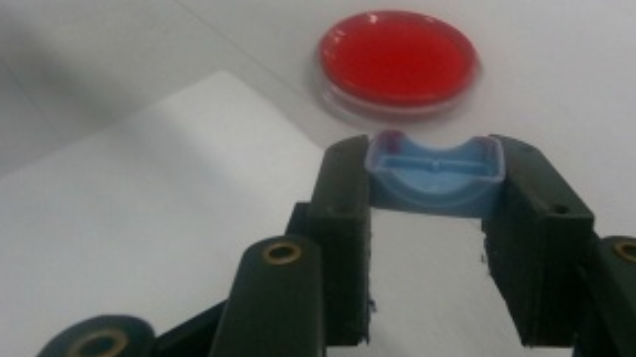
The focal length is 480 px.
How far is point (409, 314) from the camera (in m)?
0.151
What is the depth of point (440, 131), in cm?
21.2
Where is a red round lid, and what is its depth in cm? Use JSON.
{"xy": [398, 56], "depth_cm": 23.0}
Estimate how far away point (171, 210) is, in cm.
17.3
